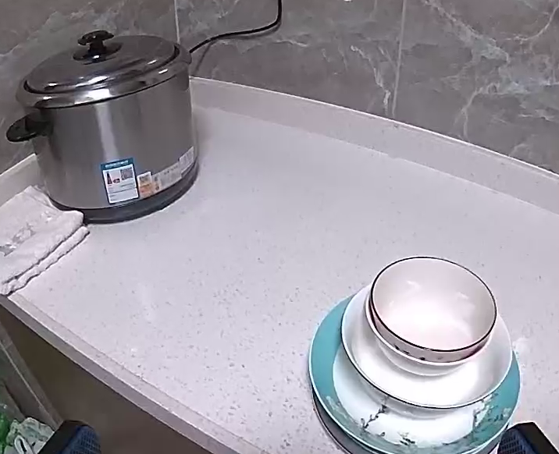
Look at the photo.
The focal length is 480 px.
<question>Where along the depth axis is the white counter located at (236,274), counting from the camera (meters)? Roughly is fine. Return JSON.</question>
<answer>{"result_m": 0.61}</answer>
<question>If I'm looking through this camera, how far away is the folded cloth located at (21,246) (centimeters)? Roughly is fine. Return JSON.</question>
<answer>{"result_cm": 62}</answer>
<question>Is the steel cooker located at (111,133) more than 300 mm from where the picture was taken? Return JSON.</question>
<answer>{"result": true}</answer>
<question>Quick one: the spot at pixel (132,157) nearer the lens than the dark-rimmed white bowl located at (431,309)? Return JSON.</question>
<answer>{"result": false}</answer>
